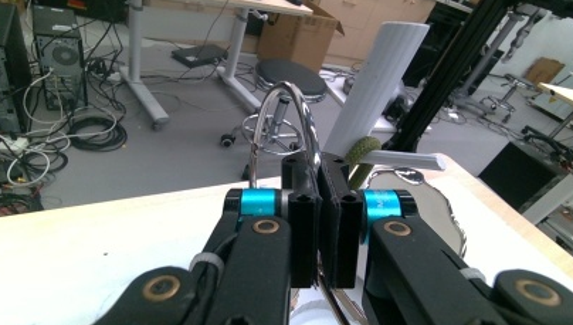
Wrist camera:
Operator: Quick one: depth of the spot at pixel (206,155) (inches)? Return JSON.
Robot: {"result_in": 56.5}
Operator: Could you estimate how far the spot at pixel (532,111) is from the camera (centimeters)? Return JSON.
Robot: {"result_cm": 412.4}
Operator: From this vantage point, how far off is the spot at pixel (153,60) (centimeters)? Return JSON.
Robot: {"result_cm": 193.4}
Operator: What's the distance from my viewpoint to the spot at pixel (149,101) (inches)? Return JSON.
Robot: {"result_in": 58.5}
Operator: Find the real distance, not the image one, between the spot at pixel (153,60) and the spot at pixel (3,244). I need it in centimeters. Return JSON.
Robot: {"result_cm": 191.5}
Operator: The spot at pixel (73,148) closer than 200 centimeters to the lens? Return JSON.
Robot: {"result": true}
